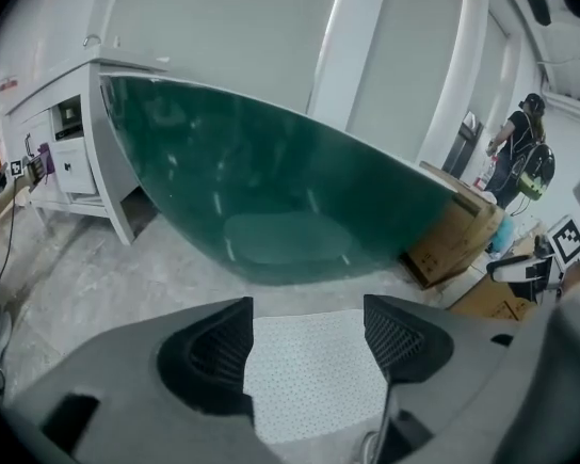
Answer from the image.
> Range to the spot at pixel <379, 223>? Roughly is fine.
About 0.39 metres.
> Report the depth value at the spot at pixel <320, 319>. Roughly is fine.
About 0.54 metres.
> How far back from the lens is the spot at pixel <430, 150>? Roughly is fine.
About 0.91 metres.
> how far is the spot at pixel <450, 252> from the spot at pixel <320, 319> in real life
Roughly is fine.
About 0.66 metres.
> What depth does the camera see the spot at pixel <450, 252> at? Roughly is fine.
About 0.53 metres.
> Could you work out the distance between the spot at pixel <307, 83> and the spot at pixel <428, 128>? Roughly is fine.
About 1.03 metres.
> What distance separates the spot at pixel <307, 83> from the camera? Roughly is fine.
About 0.71 metres.
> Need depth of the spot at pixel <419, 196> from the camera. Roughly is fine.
About 0.34 metres.
